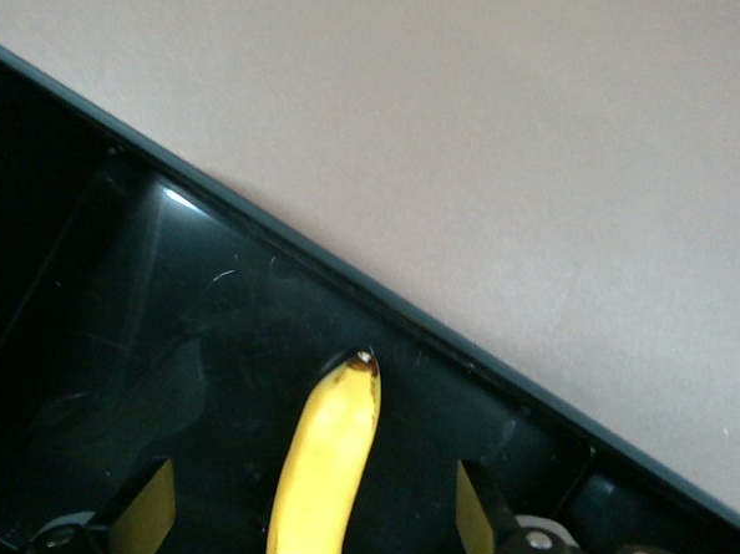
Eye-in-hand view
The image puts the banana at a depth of 217 millimeters.
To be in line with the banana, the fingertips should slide 4 millimeters to the right.
